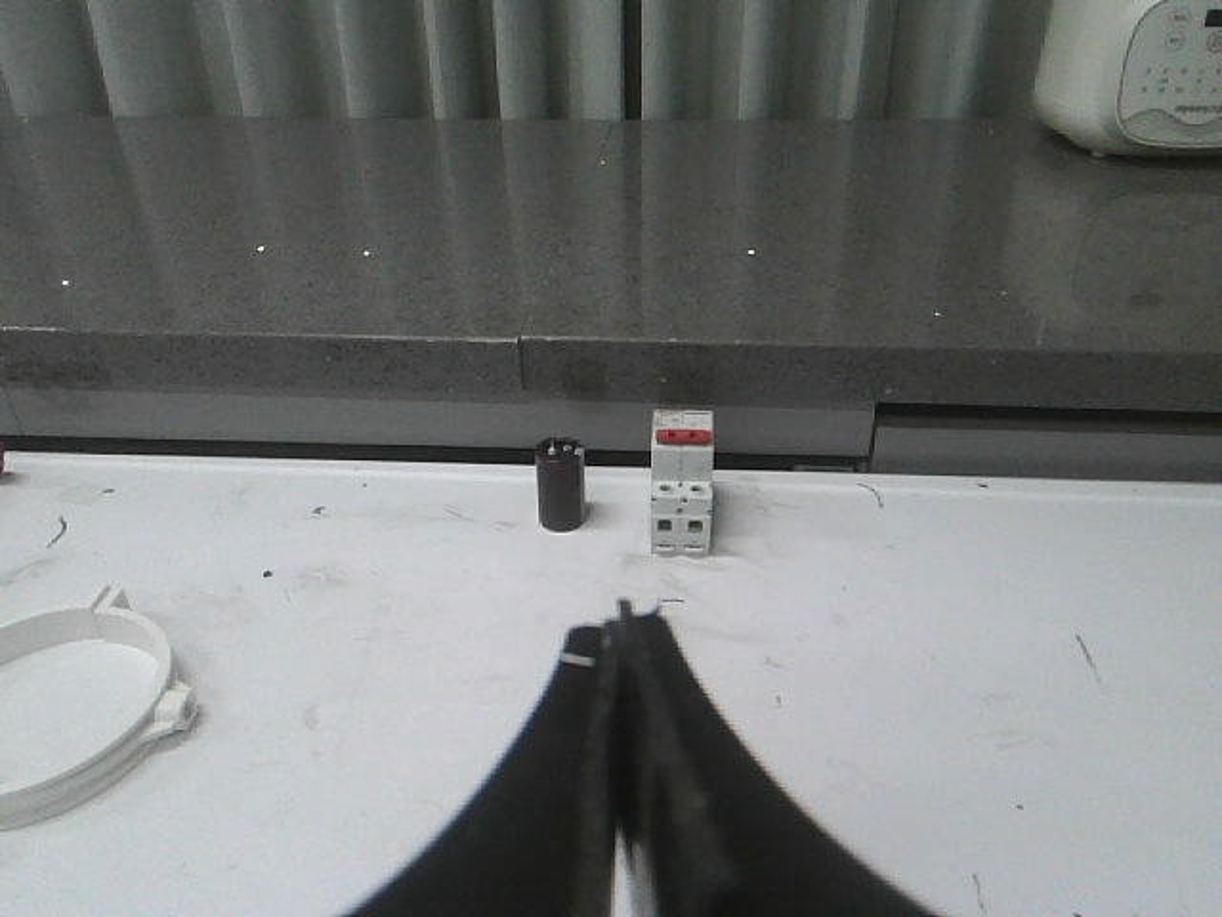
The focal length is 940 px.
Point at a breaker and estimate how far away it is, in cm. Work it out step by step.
Pixel: (680, 447)
Edge pixels: (682, 411), (682, 554)
Apparent size = 554 − 411 = 143 px
Physical size ≈ 8.3 cm
Distance = focal length × physical size ÷ apparent size = 940 × 8.3 ÷ 143 = 54.6 cm
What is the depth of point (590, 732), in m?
0.086
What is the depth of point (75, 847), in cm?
39.3
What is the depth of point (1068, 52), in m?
0.924
